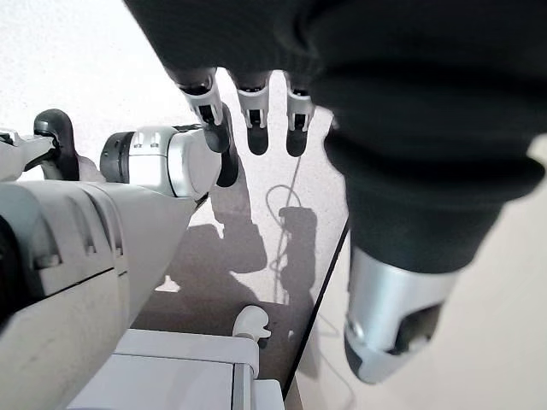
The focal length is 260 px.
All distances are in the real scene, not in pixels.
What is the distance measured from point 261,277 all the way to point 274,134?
0.39 m

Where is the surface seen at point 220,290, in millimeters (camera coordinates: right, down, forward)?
(-142, 190, 770)

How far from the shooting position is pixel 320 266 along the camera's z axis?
0.76 m

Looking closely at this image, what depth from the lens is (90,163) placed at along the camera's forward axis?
640 mm

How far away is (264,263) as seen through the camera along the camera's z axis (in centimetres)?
75.0

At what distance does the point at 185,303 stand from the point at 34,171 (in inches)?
19.72

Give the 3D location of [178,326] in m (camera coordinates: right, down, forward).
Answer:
(-0.271, 0.303, 0.795)

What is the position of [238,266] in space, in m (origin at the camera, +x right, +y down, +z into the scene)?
(-0.085, 0.115, 0.751)

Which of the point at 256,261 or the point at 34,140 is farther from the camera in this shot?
the point at 256,261

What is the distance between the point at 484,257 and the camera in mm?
357

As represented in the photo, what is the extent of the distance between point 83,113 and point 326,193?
0.60 metres

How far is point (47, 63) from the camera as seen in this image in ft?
1.88

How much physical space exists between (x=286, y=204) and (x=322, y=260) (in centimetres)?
19.7

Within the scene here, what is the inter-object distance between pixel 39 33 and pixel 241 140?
464 mm

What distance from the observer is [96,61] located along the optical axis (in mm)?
577

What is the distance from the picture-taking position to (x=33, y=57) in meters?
0.57

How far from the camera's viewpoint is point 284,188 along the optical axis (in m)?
0.69

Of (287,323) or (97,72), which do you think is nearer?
(97,72)

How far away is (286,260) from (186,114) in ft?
1.48

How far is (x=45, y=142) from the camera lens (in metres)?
0.52

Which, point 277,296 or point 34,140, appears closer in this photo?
point 34,140
